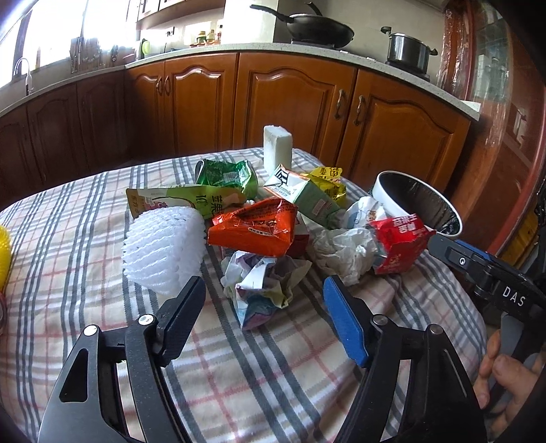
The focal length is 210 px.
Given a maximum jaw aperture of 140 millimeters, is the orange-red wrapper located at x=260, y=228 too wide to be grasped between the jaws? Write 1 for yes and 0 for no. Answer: 0
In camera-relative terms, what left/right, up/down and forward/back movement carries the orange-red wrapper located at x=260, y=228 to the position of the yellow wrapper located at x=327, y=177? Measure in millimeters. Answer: 90 to the right, 67 up and 128 forward
